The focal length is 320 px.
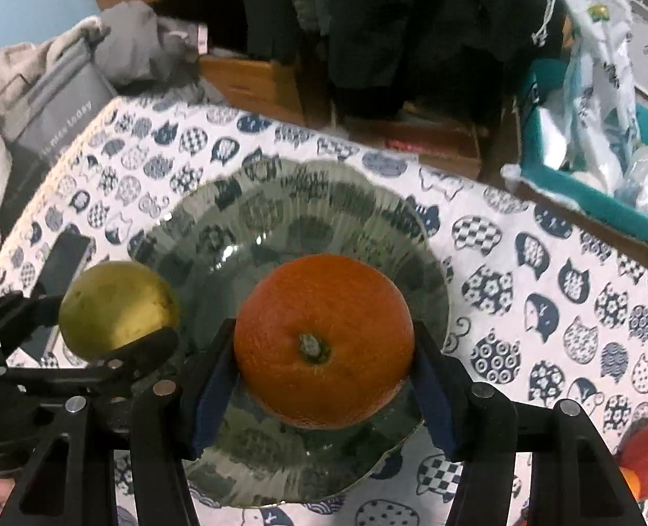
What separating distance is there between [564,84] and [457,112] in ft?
1.05

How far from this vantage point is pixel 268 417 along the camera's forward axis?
0.21m

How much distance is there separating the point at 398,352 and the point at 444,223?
0.17 m

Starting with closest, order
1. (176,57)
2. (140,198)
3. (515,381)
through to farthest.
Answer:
(515,381) → (140,198) → (176,57)

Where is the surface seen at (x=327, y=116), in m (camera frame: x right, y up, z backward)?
(0.010, 0.379, -0.764)

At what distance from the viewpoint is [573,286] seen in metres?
0.20

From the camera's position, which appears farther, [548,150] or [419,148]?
[419,148]

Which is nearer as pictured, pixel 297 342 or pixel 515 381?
pixel 297 342

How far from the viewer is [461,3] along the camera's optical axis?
30.6cm

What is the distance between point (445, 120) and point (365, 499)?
2.237 ft

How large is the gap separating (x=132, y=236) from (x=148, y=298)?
188mm

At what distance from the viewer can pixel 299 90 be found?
0.64m

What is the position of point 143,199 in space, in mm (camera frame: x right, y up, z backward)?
(-202, 69, -312)

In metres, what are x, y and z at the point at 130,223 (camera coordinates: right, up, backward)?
(-0.213, 0.042, -0.304)

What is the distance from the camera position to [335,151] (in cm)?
27.8

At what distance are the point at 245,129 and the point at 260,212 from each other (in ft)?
0.33

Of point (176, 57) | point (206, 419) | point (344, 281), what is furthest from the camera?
point (176, 57)

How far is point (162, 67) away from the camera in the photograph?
563mm

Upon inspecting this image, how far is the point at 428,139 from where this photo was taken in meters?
0.61

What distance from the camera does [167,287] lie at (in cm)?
17.2

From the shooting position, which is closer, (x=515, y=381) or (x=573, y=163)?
(x=515, y=381)

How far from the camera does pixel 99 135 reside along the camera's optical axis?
14.04 inches

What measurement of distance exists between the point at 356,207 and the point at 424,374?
0.19 m
